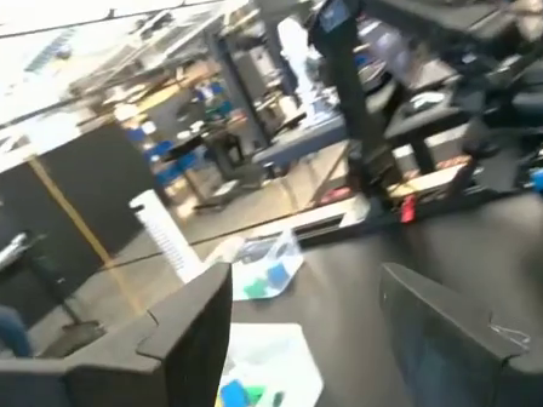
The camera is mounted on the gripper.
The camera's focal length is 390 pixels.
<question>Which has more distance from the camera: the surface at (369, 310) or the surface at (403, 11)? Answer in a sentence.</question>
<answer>The surface at (369, 310) is further.</answer>
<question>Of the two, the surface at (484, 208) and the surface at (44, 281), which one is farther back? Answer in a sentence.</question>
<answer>The farther one is the surface at (44, 281).</answer>
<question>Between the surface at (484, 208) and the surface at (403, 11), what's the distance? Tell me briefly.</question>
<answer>~349 millimeters</answer>
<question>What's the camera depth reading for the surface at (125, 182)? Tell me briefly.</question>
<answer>Estimated at 4896 millimeters.</answer>
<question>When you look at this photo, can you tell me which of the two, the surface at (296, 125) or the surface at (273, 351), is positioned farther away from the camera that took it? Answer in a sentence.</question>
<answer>The surface at (296, 125) is further away.</answer>
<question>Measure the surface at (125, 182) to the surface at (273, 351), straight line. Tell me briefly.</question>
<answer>Somewhere around 4777 millimeters.</answer>
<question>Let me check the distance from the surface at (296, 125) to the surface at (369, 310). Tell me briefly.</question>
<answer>Close to 851 millimeters.</answer>
